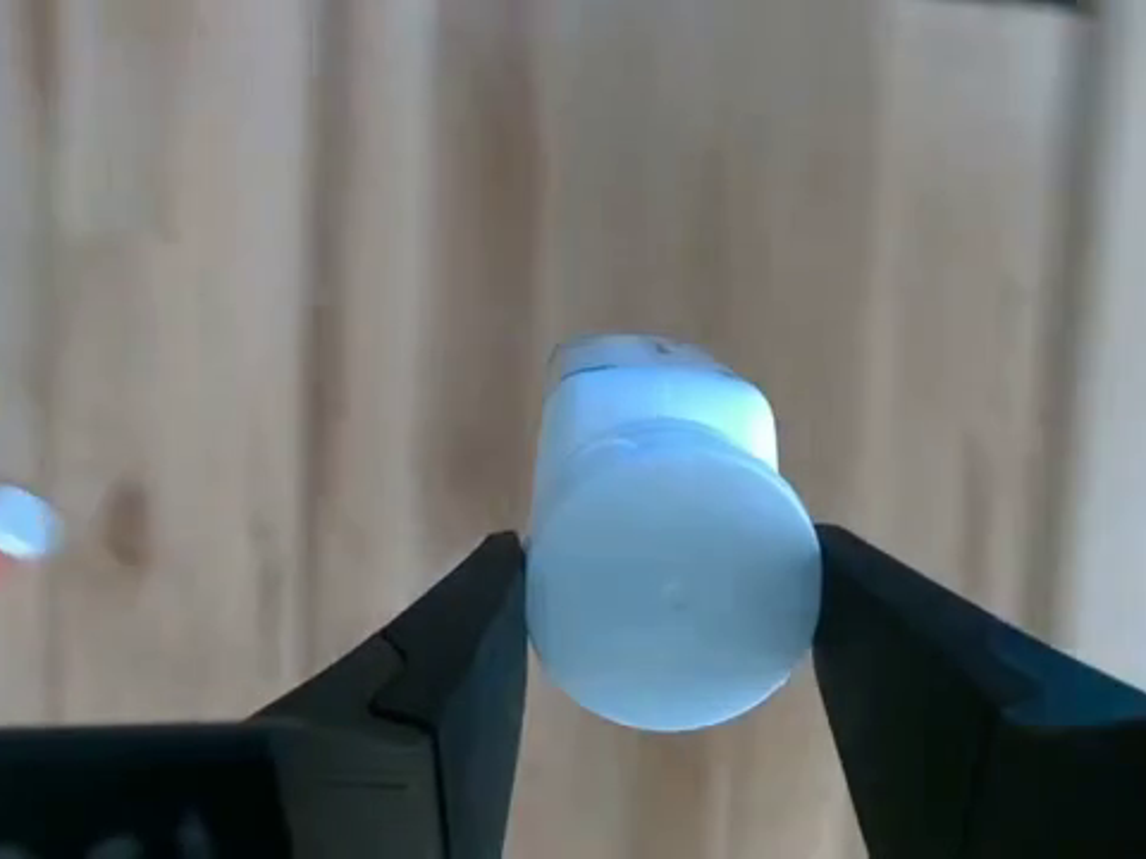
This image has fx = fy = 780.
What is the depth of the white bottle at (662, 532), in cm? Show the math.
Actual size ≈ 3.5 cm
Edge pixels: (531, 532), (812, 532)
Size in the image = 812 - 531 = 281 px
Distance from the camera = focal length · actual size / size in the image = 780 · 3.5 / 281 = 9.7 cm
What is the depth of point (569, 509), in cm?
9.5
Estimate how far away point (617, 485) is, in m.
0.094
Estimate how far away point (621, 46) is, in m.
0.294
